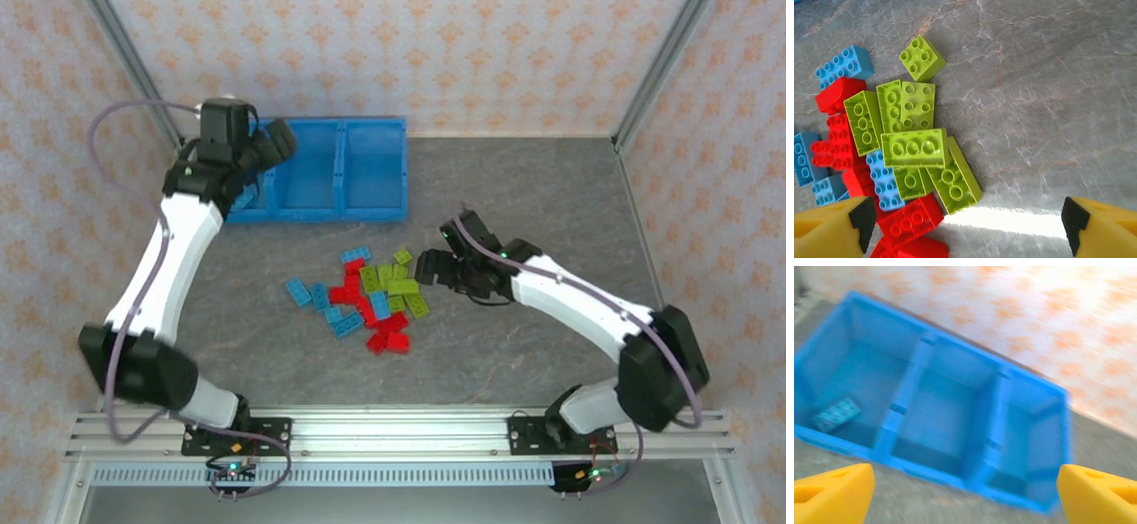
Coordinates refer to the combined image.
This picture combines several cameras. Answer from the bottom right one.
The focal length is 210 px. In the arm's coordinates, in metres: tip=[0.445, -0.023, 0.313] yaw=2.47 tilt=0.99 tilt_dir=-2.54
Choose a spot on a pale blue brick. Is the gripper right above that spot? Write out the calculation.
Pale blue brick: pixel (837, 415)
Where the gripper would land: (892, 495)
Error right in the picture ≈ -0.106 m
Error up in the picture ≈ 0.117 m
Picture right, in the arm's axes = (cos(yaw), sin(yaw)) = (cos(2.47), sin(2.47)) = (-0.783, 0.622)
Picture up, in the arm's axes = (-sin(yaw), cos(yaw)) = (-0.622, -0.783)
Move = error right * picture right + error up * picture up = -0.106 * (-0.783, 0.622) + 0.117 * (-0.622, -0.783) = (0.010, -0.158) m
Target = tip + move = (0.445, -0.023) + (0.010, -0.158) = (0.455, -0.181) m
Length of the move = sqrt(0.010^2 + (-0.158)^2) = 0.158 m
Lined up (within 0.02 m)? 0.158 >= 0.02, so no
